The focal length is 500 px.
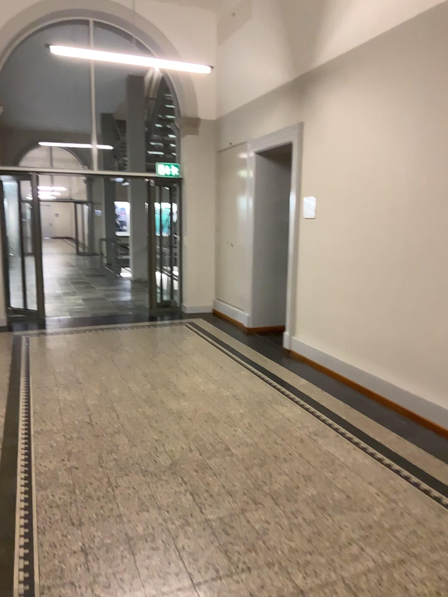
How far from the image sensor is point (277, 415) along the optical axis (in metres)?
3.90

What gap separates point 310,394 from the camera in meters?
4.36

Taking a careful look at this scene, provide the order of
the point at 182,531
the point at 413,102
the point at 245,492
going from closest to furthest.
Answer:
the point at 182,531 < the point at 245,492 < the point at 413,102

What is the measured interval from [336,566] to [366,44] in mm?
3972

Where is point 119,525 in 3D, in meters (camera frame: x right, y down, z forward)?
(-0.52, 1.16, 2.47)

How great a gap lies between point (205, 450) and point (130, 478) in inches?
22.4

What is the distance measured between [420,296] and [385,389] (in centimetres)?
90

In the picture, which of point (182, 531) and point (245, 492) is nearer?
point (182, 531)

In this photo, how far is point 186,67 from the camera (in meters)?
4.85

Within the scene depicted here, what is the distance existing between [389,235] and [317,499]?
223 cm

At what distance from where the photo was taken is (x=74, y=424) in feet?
12.0

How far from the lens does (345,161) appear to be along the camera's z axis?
15.0ft

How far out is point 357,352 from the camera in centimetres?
453

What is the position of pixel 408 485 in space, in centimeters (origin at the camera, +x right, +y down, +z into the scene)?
(108, 113, 289)

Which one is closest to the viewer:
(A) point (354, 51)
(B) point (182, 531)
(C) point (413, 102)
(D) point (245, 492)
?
(B) point (182, 531)

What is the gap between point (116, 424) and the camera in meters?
3.67

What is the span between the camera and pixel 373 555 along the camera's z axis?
89.4 inches

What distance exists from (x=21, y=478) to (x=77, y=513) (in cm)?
54

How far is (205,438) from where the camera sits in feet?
11.4

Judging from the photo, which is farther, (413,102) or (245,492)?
(413,102)

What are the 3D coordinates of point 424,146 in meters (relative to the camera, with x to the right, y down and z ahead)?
(1.48, -1.06, 3.63)

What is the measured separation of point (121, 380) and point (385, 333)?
241 cm

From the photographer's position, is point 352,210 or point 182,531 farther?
point 352,210
